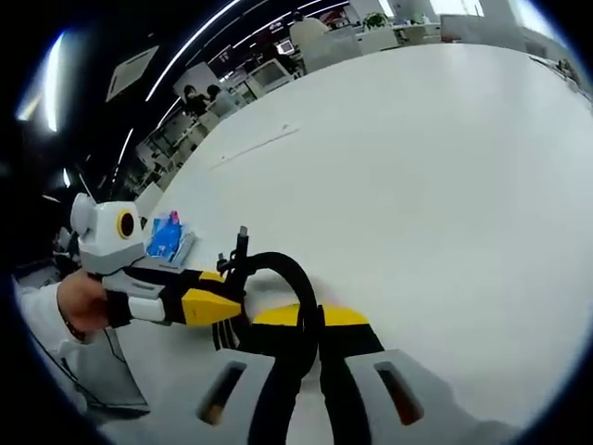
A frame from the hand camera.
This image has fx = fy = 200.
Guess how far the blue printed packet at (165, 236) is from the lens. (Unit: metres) 0.311
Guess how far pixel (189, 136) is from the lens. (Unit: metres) 3.670
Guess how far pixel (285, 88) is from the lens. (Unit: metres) 0.705
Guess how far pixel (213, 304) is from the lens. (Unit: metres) 0.128
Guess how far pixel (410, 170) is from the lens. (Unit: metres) 0.167
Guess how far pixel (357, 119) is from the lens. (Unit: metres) 0.267
